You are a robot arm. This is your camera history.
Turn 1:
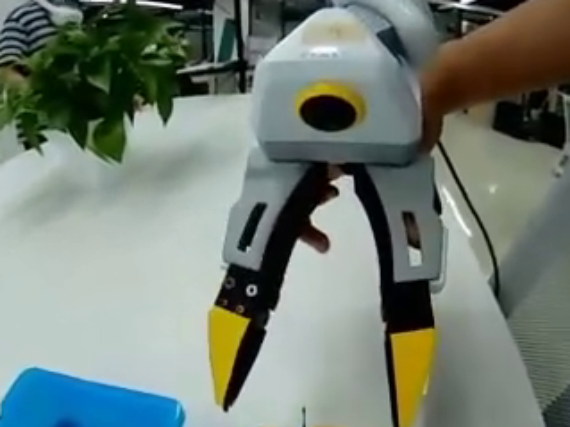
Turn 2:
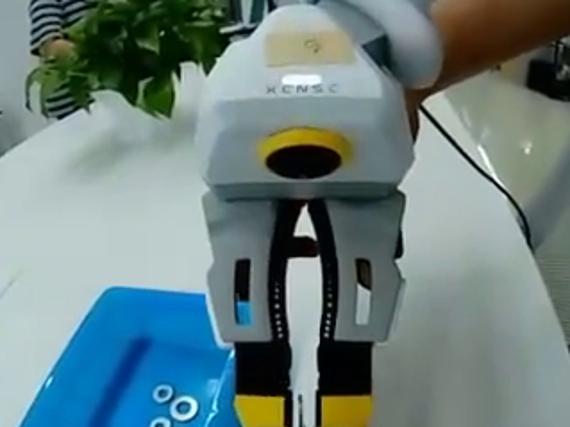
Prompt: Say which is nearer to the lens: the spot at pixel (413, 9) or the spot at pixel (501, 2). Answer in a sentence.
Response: Checking the spot at pixel (413, 9) against the spot at pixel (501, 2), the one with less depth is the spot at pixel (413, 9).

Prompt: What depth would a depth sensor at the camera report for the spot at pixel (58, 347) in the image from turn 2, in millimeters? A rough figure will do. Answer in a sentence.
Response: The estimated depth of the spot at pixel (58, 347) in the image from turn 2 from the camera is 276 mm.

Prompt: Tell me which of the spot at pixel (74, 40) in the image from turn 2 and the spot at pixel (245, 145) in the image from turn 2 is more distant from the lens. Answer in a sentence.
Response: Between the spot at pixel (74, 40) in the image from turn 2 and the spot at pixel (245, 145) in the image from turn 2, the one lying at greater depth is the spot at pixel (74, 40) in the image from turn 2.

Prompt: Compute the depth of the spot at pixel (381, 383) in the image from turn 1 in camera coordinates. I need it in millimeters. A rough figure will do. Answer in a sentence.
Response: Along the camera's viewing axis, the spot at pixel (381, 383) in the image from turn 1 is 250 mm out.

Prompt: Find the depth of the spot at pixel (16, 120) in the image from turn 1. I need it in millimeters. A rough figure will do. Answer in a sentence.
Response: The spot at pixel (16, 120) in the image from turn 1 lies at roughly 518 mm from the camera.

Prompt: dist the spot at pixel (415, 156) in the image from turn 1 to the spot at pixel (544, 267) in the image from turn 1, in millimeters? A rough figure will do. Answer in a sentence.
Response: The spot at pixel (415, 156) in the image from turn 1 and the spot at pixel (544, 267) in the image from turn 1 are 249 mm apart.

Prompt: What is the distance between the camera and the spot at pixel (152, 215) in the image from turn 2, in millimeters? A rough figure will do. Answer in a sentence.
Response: The range from the camera to the spot at pixel (152, 215) in the image from turn 2 is 454 mm.

